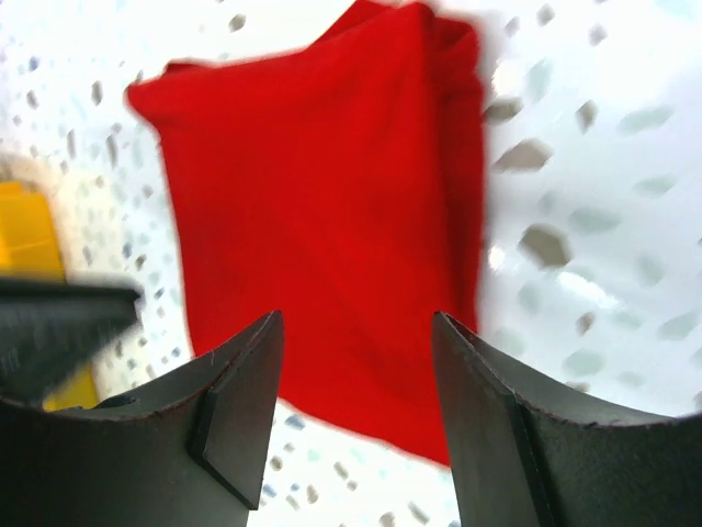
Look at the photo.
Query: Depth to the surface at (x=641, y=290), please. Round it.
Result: About 16 cm
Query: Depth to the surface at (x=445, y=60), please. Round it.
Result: About 16 cm
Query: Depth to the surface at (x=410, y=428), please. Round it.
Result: About 23 cm
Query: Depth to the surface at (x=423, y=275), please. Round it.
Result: About 19 cm
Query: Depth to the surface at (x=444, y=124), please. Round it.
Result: About 17 cm
